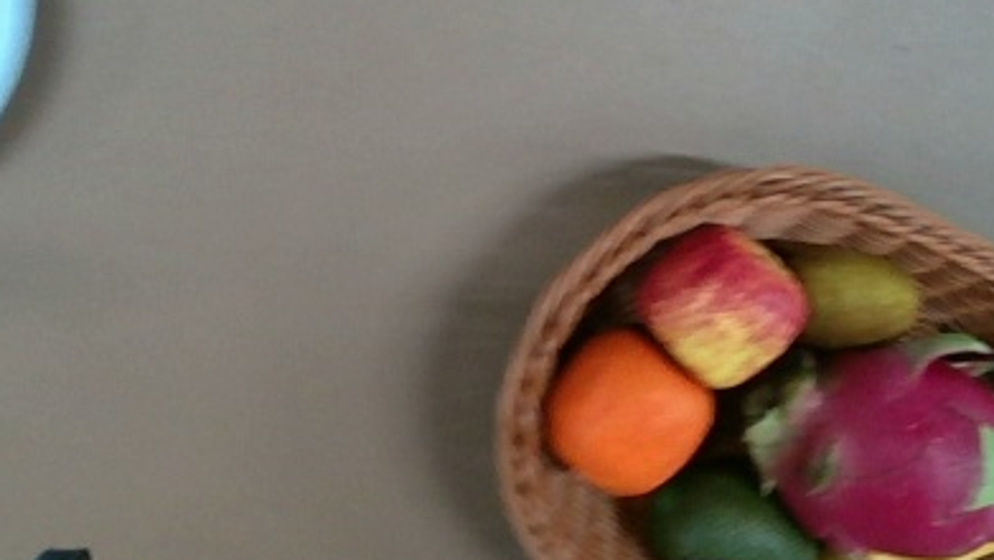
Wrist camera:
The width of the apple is seven centimetres.
